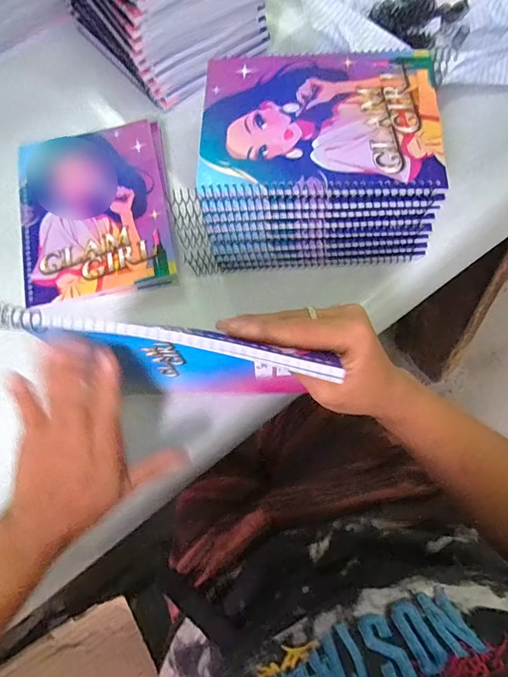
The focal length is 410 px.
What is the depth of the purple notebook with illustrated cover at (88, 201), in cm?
42.5
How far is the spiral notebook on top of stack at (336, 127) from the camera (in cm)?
34.5
